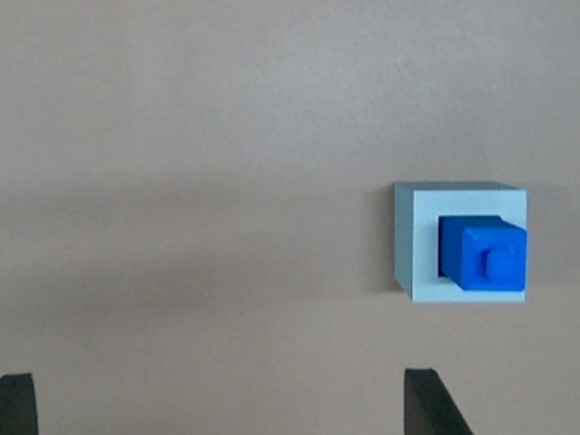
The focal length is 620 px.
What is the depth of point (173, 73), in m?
0.570
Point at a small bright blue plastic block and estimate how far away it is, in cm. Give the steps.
Pixel: (480, 245)
Edge pixels: (440, 253), (526, 253)
Size in the image = 526 - 440 = 86 px
Real size: about 6.5 cm
Distance from the camera = focal length * real size / size in the image = 620 * 6.5 / 86 = 46.9 cm
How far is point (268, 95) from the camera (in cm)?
57.0
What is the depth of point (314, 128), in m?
0.572
